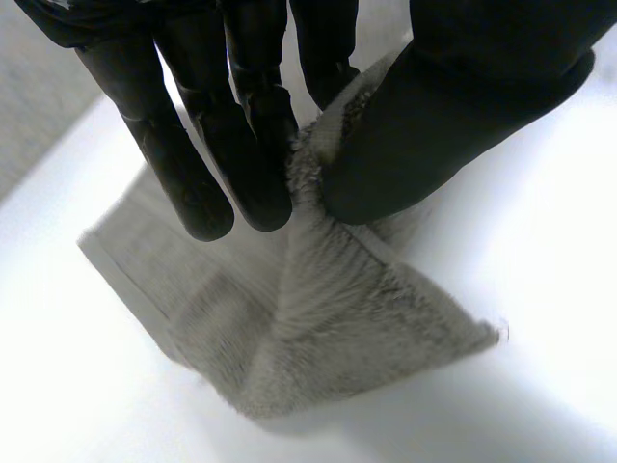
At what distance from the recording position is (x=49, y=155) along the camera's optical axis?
599 millimetres

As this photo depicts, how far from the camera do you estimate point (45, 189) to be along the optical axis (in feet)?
1.723

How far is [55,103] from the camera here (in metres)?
0.594

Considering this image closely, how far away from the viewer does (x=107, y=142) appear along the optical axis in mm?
511

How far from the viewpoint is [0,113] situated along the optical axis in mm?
555

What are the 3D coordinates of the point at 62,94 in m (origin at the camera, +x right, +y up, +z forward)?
(-0.393, 0.224, 0.595)

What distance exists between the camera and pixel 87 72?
608 millimetres

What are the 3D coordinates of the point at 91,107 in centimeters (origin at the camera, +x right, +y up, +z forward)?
(-36.3, 21.2, 62.5)

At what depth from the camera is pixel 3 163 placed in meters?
0.577

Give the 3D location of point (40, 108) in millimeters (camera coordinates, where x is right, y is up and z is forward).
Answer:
(-419, 196, 583)

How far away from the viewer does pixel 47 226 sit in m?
0.456

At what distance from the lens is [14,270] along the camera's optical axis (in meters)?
0.434
